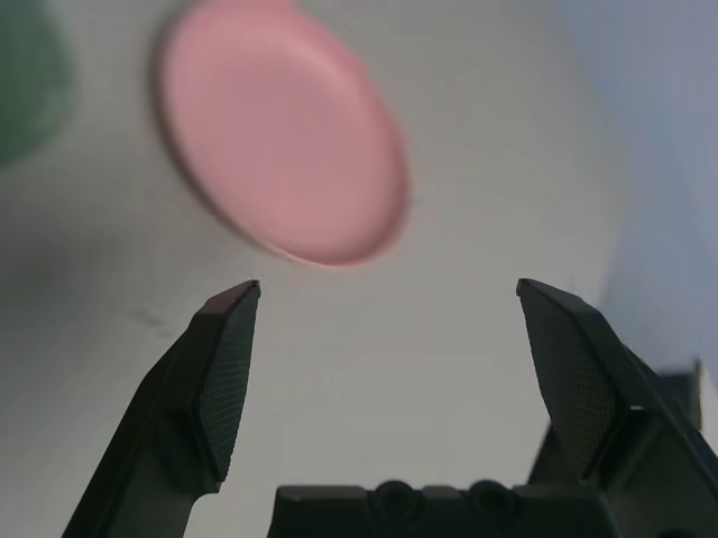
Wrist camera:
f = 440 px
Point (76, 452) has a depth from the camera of 18.7 centimetres.
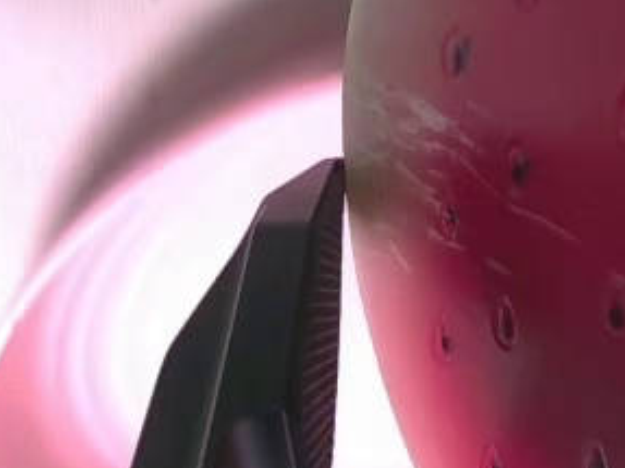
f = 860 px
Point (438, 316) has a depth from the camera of 11.5 centimetres.
